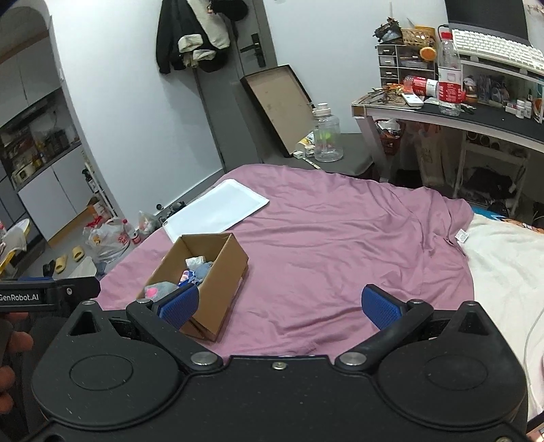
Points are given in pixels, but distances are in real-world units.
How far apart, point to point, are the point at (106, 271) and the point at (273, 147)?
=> 53 in
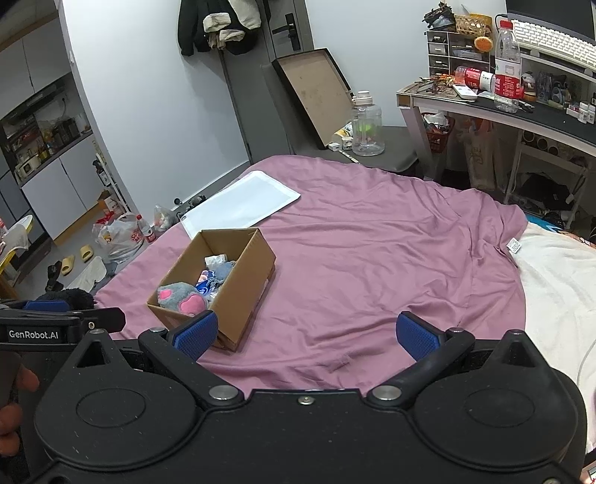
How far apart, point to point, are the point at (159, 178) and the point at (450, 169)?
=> 64 in
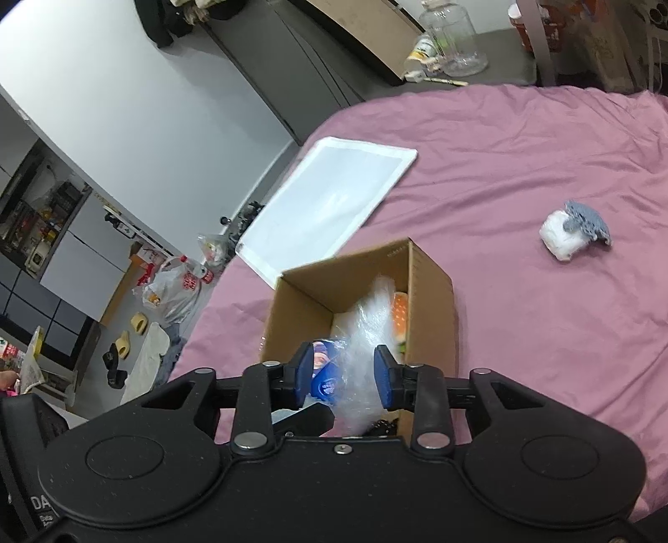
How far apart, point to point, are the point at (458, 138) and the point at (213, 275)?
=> 51 in
